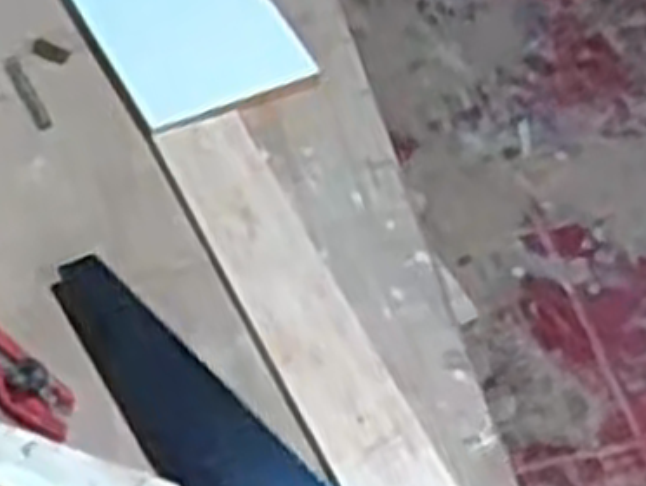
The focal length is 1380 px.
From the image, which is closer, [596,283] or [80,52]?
[80,52]

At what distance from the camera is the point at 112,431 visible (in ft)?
2.62

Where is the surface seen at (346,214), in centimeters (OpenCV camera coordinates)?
(1.5, -1.9, 92.7)

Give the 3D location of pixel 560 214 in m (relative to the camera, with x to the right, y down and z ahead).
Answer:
(0.289, -0.034, 1.746)

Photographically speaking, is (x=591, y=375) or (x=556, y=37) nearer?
(x=591, y=375)

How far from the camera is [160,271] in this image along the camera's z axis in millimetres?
869

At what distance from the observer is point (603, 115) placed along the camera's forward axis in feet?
6.17

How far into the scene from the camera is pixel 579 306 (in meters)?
1.66

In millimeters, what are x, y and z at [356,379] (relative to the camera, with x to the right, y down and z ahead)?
(20, 82, 836)

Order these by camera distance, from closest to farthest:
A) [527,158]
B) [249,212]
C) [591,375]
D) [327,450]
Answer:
[327,450]
[249,212]
[591,375]
[527,158]

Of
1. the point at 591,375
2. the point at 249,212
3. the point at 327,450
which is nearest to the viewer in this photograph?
the point at 327,450

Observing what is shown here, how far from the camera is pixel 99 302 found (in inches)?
33.57

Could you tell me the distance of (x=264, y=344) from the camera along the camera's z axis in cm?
84.5

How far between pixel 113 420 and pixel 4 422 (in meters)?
0.06

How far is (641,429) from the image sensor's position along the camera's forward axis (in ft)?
5.12

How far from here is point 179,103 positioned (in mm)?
961

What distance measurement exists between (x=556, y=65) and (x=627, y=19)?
146 mm

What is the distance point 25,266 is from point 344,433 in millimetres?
230

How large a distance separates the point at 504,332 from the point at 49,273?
2.866ft

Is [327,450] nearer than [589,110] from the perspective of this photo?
Yes

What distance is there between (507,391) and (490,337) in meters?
0.07

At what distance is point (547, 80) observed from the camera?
1922 millimetres

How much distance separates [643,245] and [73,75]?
0.94 meters
